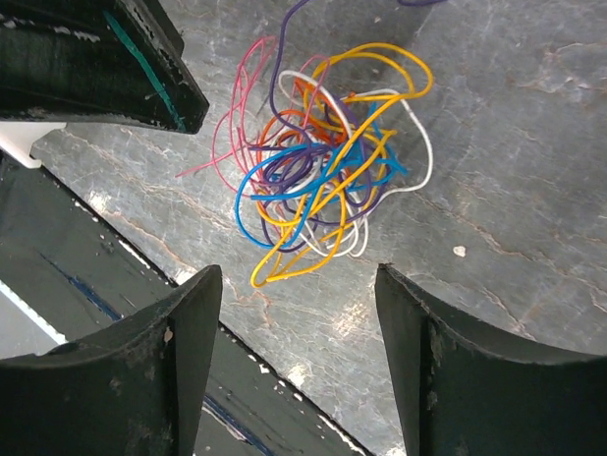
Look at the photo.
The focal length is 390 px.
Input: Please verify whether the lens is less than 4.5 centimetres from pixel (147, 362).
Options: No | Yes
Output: No
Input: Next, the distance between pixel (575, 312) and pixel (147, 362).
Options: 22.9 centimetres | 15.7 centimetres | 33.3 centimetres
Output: 22.9 centimetres
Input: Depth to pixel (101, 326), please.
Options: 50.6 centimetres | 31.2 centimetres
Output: 31.2 centimetres
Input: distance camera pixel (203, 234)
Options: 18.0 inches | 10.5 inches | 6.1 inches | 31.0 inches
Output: 10.5 inches
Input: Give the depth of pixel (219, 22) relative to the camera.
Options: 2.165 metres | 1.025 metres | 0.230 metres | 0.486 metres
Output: 0.230 metres
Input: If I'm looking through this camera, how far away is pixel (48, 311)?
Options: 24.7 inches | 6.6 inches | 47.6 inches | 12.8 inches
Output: 12.8 inches
